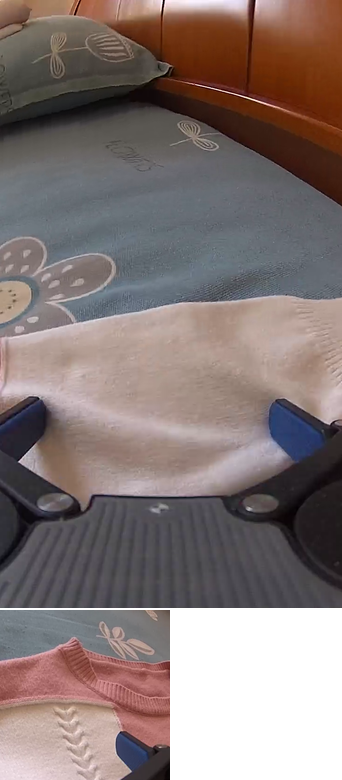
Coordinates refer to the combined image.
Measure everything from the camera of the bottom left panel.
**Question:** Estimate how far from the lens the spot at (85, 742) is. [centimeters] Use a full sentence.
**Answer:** In camera coordinates, the spot at (85, 742) has a depth of 18.0 cm.

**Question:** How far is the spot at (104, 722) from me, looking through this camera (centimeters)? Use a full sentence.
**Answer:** The spot at (104, 722) sits 20.6 cm from the camera.

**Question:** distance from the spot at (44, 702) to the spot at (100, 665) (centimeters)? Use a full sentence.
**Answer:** The estimated distance from the spot at (100, 665) to the spot at (44, 702) is 10.1 cm.

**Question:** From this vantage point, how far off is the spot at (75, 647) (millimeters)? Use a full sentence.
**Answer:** The estimated depth of the spot at (75, 647) from the camera is 229 mm.

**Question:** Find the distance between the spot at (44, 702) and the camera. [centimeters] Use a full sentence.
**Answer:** From the viewpoint of this photo, the spot at (44, 702) is 18.2 cm away.

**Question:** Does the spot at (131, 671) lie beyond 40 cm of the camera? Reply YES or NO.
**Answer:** NO.

